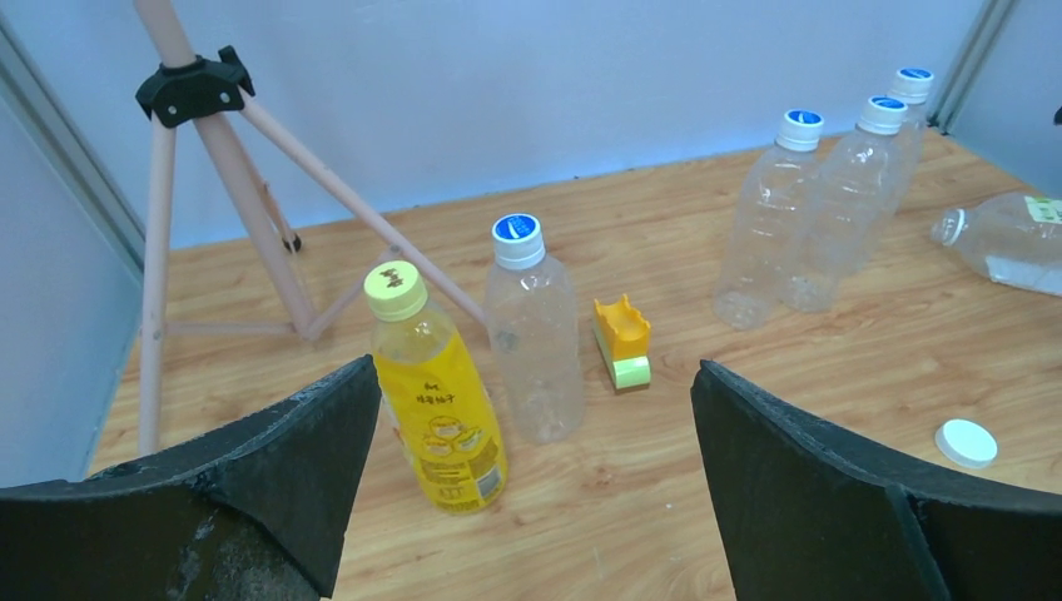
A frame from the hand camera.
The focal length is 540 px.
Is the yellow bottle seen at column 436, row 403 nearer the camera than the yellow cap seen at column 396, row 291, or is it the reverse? The yellow cap.
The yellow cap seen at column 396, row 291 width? 3.0 cm.
